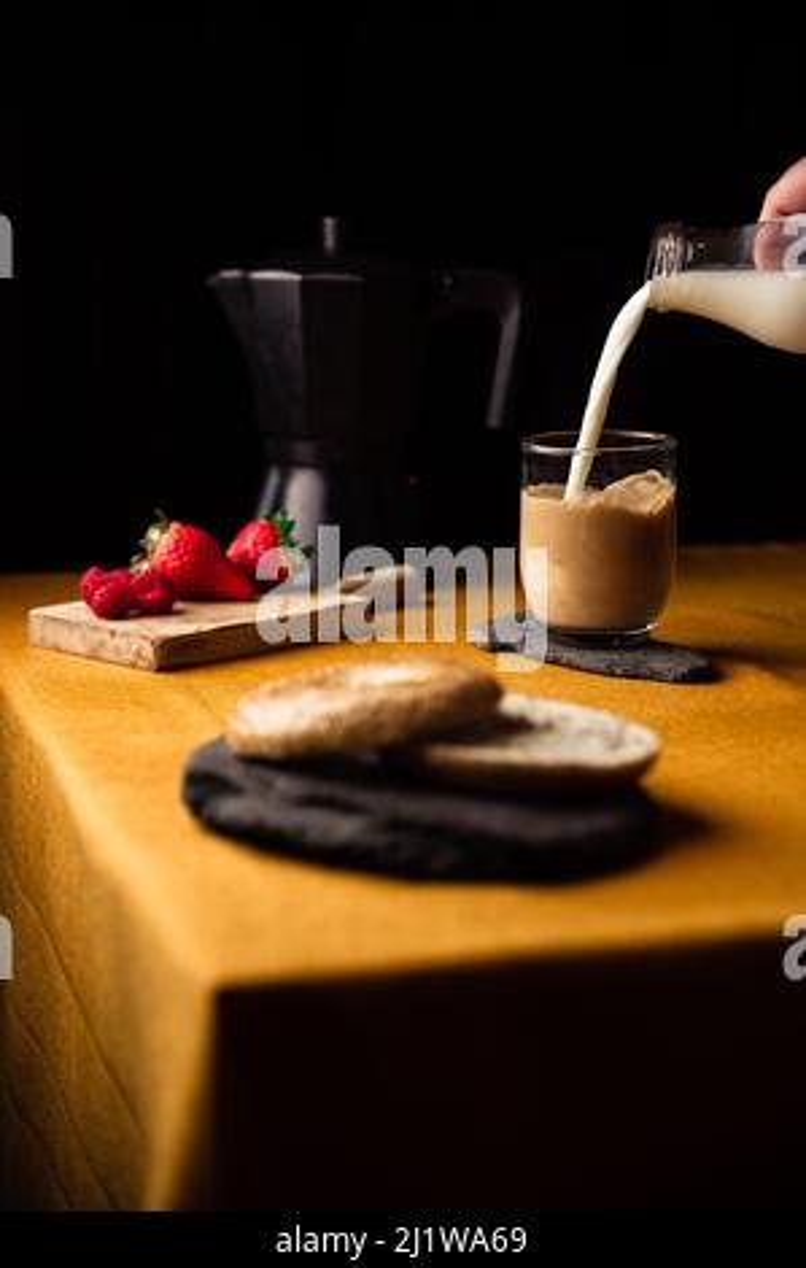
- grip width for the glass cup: 7.2 cm
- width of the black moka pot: 17.6 cm
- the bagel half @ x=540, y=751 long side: 9.4 cm
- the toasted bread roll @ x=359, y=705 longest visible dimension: 10.0 cm
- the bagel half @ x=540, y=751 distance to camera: 97.3 cm
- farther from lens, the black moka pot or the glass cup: the black moka pot
